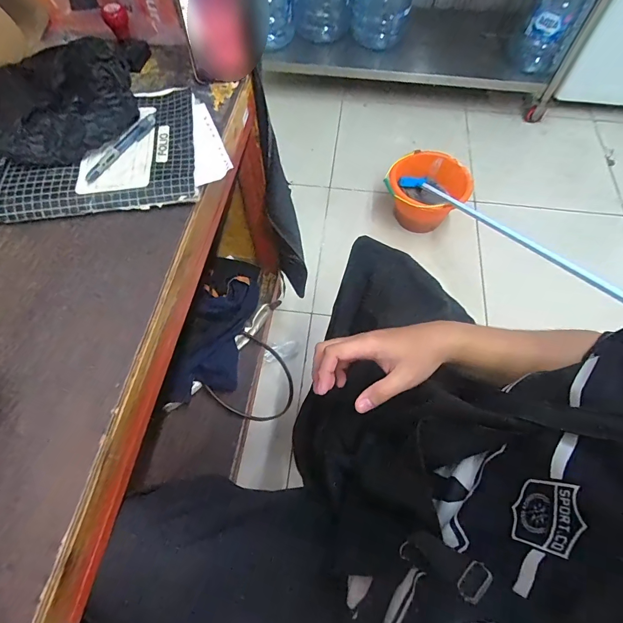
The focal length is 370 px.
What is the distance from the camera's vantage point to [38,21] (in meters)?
0.57

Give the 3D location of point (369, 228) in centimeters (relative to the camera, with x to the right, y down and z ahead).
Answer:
(23.3, -33.4, 147.5)

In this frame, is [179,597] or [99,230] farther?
[99,230]

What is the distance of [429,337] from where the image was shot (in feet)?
1.38

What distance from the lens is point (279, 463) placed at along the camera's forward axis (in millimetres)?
1006

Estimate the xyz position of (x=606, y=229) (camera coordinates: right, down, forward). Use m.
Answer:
(1.096, -0.306, 1.370)

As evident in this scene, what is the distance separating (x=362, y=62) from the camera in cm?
178.7

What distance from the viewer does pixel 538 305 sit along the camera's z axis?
3.881 feet

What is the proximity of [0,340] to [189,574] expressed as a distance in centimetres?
30.8

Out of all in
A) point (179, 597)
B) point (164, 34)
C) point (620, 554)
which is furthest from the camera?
point (164, 34)

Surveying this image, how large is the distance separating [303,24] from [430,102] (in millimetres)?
667

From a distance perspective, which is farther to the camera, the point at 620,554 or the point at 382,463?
the point at 382,463

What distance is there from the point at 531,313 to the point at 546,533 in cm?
114.2

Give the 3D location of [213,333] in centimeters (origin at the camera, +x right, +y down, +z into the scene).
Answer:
(-25.4, 5.7, 95.2)

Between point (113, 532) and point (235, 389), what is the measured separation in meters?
0.57

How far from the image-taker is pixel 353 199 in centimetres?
149.5

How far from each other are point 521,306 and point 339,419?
0.97 m

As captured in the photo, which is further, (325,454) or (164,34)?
(164,34)

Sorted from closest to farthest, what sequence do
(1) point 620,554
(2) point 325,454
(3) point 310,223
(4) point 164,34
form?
(1) point 620,554 → (2) point 325,454 → (4) point 164,34 → (3) point 310,223

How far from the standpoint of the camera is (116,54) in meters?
0.56

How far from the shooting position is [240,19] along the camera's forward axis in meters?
0.53

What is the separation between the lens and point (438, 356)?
40.7cm

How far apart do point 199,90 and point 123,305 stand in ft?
1.16
